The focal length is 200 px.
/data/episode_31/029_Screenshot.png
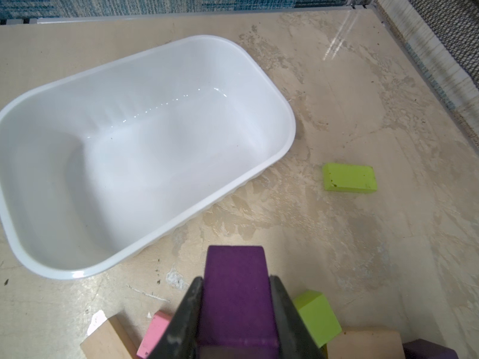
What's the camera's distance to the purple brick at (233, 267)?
About 10 cm.

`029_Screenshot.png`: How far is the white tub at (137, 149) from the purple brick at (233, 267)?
About 20 cm.

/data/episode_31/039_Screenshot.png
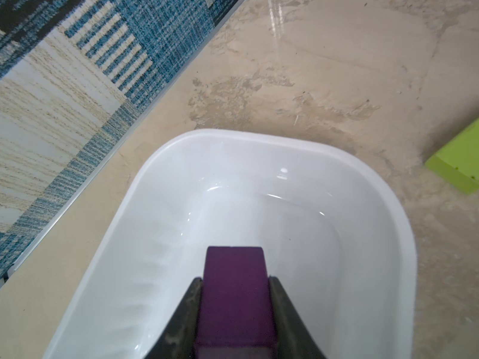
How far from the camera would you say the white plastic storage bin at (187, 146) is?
About 15 cm.

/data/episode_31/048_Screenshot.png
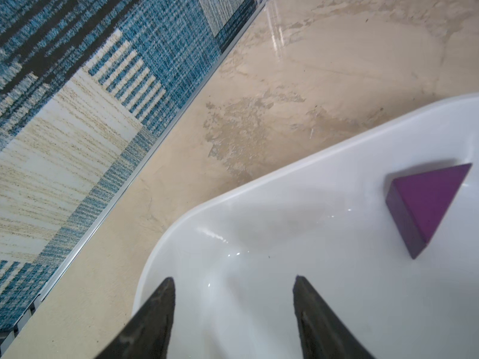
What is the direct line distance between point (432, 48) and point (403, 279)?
About 21 cm.

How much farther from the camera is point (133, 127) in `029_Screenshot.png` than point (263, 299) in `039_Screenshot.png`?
16 cm.

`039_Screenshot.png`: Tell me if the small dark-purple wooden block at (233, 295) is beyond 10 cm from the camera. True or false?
False.

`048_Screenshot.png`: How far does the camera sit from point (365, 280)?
About 14 cm.

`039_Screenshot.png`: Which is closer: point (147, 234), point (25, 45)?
Point (147, 234).

